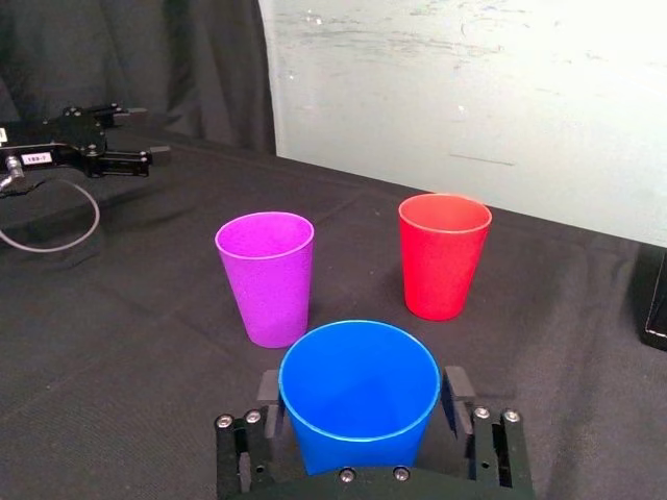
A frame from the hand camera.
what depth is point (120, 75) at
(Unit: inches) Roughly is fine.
About 31 inches from the camera.

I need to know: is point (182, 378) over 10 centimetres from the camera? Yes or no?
yes

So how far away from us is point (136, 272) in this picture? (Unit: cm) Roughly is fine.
The camera is 38 centimetres from point (136, 272).

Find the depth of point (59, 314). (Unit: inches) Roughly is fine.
13 inches.

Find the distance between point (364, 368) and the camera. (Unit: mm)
Roughly 188 millimetres from the viewpoint.

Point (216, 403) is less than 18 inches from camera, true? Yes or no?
yes

